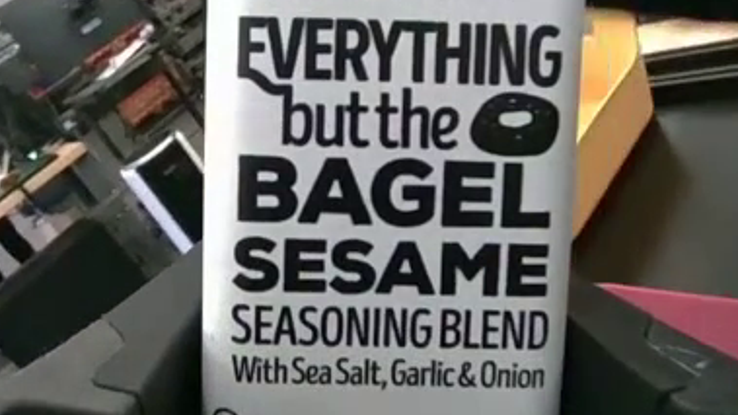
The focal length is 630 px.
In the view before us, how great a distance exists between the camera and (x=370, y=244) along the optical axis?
0.068 m

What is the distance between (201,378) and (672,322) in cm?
37.7

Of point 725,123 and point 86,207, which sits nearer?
point 725,123

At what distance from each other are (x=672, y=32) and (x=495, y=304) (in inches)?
30.50

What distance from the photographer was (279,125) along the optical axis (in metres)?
0.065

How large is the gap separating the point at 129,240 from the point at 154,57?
101.7cm

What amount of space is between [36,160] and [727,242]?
2.948m

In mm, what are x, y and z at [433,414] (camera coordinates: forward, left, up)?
(71, -7, -22)

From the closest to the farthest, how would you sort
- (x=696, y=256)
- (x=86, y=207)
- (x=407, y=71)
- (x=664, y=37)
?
1. (x=407, y=71)
2. (x=696, y=256)
3. (x=664, y=37)
4. (x=86, y=207)

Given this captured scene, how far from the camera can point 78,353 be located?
0.062 m

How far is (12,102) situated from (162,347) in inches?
132.81

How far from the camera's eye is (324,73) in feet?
0.213

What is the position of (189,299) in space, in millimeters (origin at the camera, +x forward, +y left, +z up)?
(74, 21, -11)

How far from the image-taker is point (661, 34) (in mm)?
752

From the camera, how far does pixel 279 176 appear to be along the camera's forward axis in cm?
6.6

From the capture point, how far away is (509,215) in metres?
0.069

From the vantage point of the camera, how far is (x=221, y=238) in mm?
67

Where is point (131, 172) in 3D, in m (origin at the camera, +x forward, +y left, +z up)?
(1.343, 0.525, 0.077)

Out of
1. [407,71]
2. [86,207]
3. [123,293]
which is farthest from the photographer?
[86,207]

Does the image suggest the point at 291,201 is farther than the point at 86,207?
No

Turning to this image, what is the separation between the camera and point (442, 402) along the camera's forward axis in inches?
2.80

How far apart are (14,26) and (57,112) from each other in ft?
1.522

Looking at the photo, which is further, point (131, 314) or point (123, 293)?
point (123, 293)
